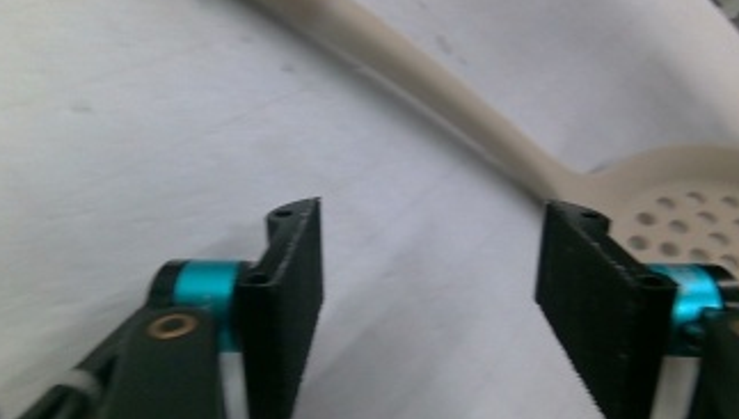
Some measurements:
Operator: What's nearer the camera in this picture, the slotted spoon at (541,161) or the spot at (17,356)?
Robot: the spot at (17,356)
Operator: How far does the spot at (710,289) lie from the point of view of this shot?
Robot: roughly 0.075 m
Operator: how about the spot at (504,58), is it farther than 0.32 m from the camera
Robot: no
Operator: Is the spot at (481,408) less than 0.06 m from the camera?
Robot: no
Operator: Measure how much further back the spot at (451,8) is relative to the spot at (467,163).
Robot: roughly 0.044 m
